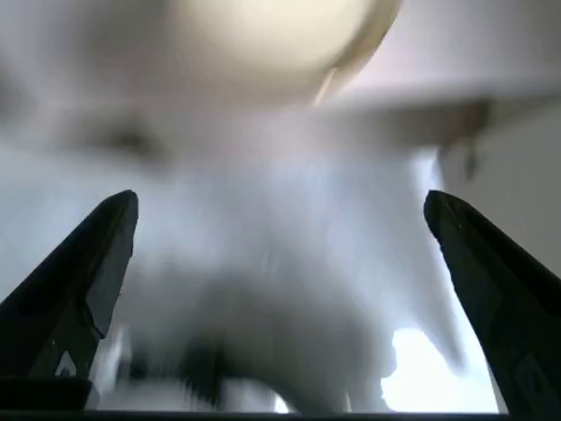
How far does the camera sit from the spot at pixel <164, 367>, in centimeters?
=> 70.0
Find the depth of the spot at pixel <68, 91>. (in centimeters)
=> 28.5
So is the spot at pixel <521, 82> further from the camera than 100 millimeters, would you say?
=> yes
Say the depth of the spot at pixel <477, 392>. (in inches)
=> 25.1
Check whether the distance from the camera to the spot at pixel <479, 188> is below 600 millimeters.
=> yes
